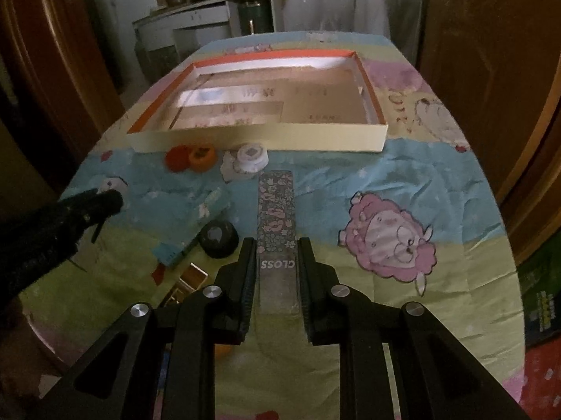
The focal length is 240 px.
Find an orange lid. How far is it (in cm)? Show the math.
Pixel: (203, 156)
Edges: (188, 160), (217, 156)
Size in the image = √((217 - 188)² + (160 - 156)²) = 29 px
True size ≈ 3.1 cm
Distance from the camera = focal length · true size / size in the image = 240 · 3.1 / 29 = 25.7 cm
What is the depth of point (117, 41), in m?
1.991
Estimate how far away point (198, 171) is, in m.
0.239
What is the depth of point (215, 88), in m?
0.351
